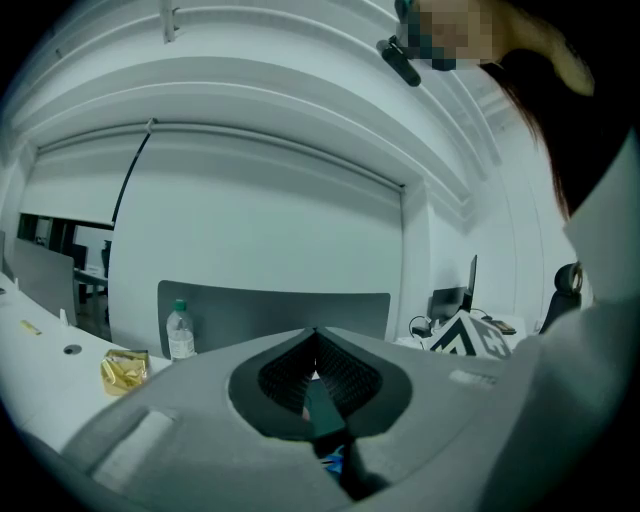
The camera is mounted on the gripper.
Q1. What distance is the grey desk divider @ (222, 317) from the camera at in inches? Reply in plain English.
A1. I'd say 14 inches.

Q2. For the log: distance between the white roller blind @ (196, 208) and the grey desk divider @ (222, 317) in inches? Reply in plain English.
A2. 21 inches or so.

